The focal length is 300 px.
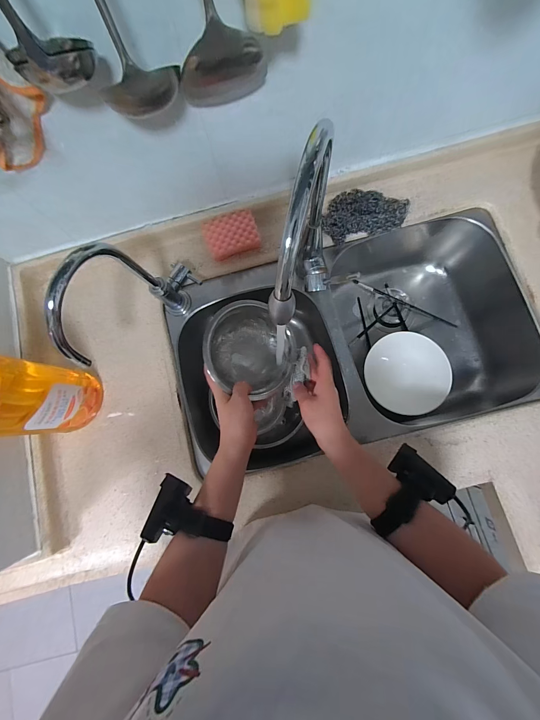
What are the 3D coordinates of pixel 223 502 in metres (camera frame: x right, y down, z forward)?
(-0.058, 0.178, 0.373)

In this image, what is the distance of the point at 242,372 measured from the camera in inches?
18.97

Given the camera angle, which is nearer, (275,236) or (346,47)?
(346,47)

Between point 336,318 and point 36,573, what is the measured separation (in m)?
0.690

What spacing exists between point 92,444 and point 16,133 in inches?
18.37

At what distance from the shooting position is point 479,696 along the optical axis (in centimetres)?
14.7

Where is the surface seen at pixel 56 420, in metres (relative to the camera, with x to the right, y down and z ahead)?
(-0.325, 0.092, 0.453)

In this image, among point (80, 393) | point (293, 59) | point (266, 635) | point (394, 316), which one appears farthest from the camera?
point (394, 316)

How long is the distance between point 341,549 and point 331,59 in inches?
22.59

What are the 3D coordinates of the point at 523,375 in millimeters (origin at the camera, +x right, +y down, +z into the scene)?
(563, 35, 662)

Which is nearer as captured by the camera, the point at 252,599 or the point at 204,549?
the point at 252,599

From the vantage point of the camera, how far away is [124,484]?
1.721ft

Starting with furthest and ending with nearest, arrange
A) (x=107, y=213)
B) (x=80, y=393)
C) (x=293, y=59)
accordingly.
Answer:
(x=107, y=213) > (x=80, y=393) > (x=293, y=59)

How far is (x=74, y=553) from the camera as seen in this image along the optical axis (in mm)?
502

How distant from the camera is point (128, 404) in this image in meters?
0.551

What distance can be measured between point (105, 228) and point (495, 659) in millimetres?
731

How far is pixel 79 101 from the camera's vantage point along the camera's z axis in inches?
14.21

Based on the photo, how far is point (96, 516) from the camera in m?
0.514

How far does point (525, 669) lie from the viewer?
175 mm

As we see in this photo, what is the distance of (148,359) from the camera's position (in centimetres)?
56.5

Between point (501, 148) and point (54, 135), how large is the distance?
0.768 meters

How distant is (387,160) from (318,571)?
2.142 ft

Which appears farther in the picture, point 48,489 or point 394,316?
point 394,316
